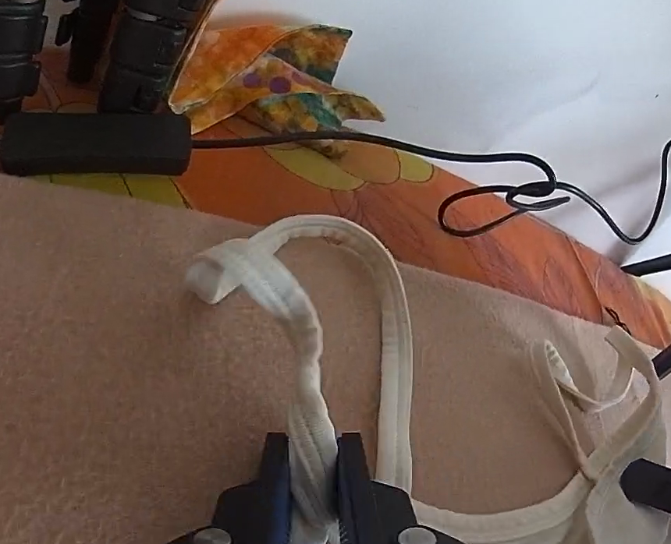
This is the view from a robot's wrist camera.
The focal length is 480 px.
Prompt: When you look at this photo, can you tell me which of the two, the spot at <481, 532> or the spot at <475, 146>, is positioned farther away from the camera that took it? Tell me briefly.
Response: The spot at <475, 146> is the more distant one.

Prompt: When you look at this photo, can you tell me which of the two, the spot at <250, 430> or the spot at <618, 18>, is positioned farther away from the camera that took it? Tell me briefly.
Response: The spot at <618, 18> is the more distant one.

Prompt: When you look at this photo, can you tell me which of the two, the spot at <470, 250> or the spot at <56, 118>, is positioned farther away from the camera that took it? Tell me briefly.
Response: The spot at <470, 250> is the more distant one.

